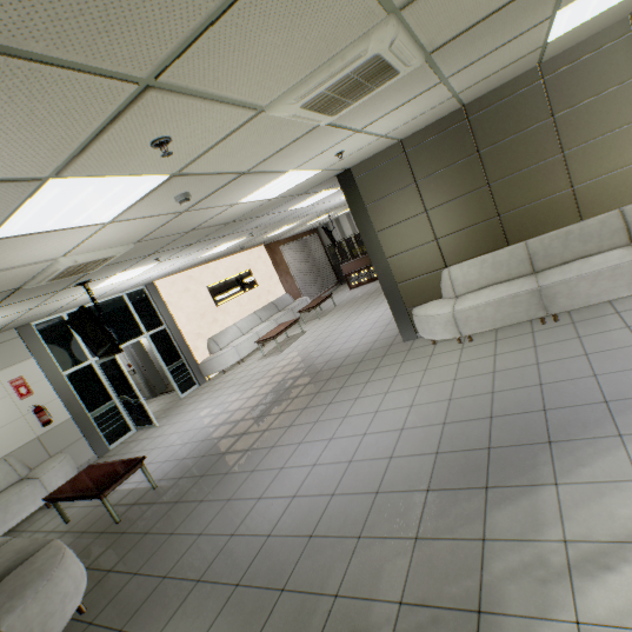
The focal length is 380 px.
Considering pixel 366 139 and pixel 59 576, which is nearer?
pixel 59 576

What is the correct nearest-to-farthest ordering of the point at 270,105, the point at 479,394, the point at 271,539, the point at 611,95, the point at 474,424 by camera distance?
the point at 270,105, the point at 271,539, the point at 474,424, the point at 479,394, the point at 611,95

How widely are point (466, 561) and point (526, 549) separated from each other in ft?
1.29

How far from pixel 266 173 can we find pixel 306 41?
8.07ft

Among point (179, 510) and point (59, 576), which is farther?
point (179, 510)

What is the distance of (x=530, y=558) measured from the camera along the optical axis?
2.26 metres

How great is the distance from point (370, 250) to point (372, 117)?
2.97 m

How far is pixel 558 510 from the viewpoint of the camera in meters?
2.47

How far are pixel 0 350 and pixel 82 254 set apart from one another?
5113 mm

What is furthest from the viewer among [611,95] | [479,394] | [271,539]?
[611,95]

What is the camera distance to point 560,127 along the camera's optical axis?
509 cm

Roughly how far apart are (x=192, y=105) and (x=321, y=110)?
116 cm

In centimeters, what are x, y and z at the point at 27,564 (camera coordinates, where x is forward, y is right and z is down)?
(378, -282, 245)

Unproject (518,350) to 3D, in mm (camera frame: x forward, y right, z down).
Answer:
(4870, 2709, 459)

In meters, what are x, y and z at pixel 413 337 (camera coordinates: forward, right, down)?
(7.04, 1.87, 0.41)

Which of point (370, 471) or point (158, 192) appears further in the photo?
point (370, 471)

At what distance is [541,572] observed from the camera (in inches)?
84.5

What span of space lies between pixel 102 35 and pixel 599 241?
5.99 meters

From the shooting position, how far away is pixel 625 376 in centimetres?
346

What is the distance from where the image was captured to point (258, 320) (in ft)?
45.6

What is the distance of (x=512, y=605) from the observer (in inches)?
80.8

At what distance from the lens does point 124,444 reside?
888cm

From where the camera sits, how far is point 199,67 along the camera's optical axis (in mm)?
1903
